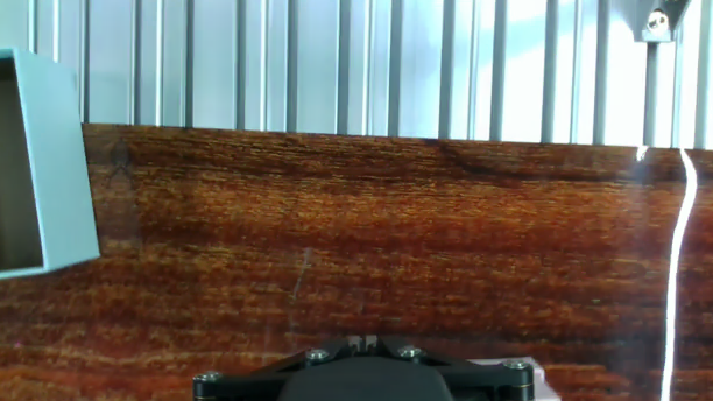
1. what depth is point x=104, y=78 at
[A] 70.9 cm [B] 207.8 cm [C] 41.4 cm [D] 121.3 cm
[C] 41.4 cm
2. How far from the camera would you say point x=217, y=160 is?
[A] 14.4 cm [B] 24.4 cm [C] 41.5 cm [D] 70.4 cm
[C] 41.5 cm
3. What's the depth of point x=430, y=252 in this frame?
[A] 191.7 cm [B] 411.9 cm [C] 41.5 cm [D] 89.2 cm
[C] 41.5 cm
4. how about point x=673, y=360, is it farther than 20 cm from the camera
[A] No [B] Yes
[B] Yes
